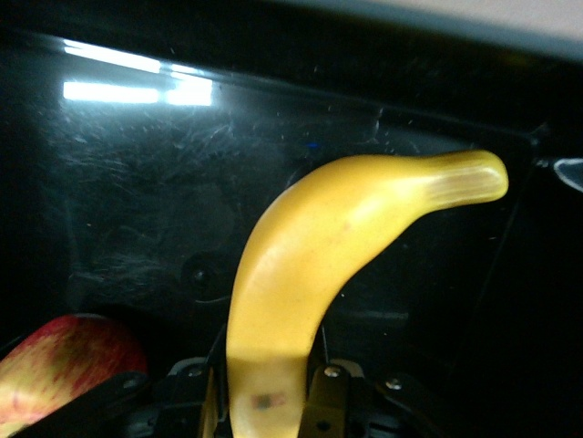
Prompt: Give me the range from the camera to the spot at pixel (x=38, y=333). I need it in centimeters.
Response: approx. 17.4 cm

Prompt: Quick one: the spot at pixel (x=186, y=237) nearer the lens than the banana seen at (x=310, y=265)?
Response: no

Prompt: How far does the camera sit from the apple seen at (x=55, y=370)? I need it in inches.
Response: approx. 6.1 in

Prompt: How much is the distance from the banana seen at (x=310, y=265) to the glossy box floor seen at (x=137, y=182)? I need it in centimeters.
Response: approx. 11.9 cm

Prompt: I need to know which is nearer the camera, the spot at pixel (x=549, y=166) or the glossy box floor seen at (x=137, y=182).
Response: the spot at pixel (x=549, y=166)

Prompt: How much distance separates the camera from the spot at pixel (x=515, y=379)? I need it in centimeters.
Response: approx. 17.5 cm

